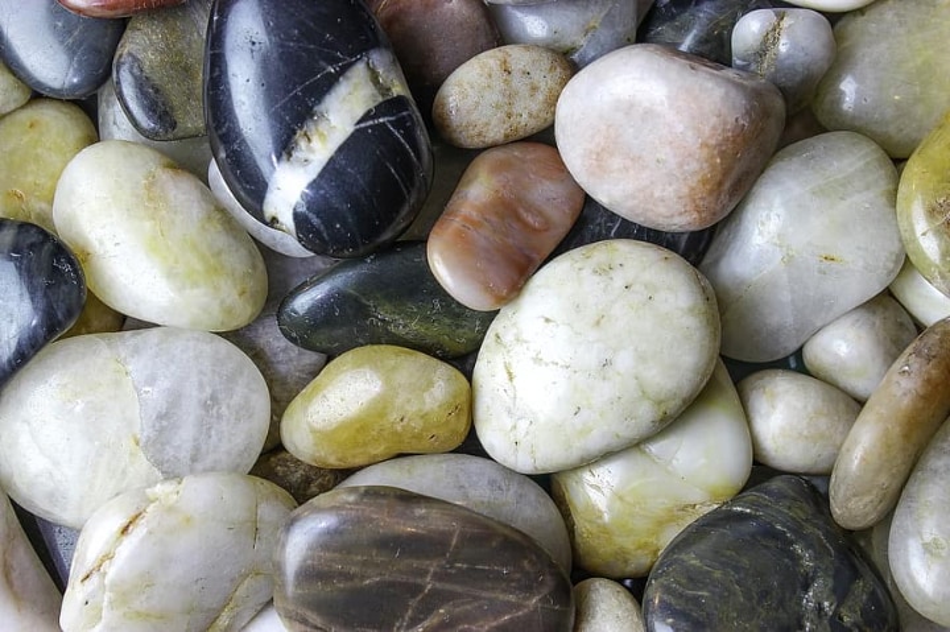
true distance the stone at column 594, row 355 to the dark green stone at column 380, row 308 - 4 cm.
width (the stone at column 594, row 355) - 3 cm.
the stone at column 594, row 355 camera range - 24 cm.
